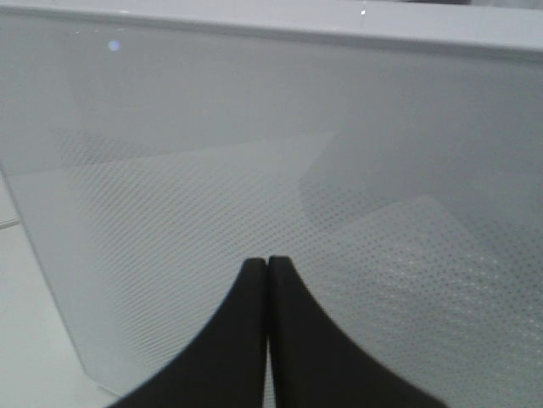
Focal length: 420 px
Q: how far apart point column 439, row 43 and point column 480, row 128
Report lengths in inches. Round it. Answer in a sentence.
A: The direct distance between point column 439, row 43 and point column 480, row 128 works out to 1 inch.
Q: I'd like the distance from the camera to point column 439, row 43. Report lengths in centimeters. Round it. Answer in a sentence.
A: From where the picture was taken, point column 439, row 43 is about 10 centimeters away.
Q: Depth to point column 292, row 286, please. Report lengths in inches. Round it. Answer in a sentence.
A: Point column 292, row 286 has a depth from the camera of 4 inches.
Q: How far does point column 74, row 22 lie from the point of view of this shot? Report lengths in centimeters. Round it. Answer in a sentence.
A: In camera coordinates, point column 74, row 22 has a depth of 14 centimeters.
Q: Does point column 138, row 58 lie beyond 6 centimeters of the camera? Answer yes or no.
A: Yes
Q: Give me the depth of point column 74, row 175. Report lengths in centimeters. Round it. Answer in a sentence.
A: The estimated depth of point column 74, row 175 from the camera is 17 centimeters.
